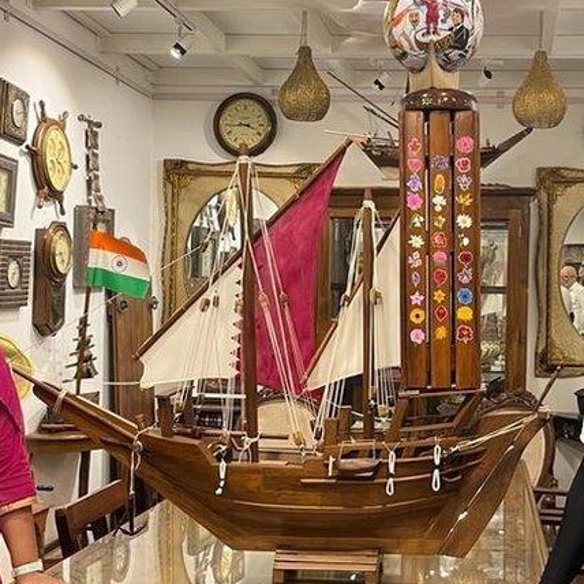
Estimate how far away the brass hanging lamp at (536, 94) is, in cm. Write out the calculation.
Opposite edges: (539, 50), (539, 130)
True size ≈ 34.9 cm
Size in the image = 130 - 50 = 80 px
Focal length ≈ 890 px
Depth = focal length · true size / size in the image = 890 · 34.9 / 80 = 388.3 cm
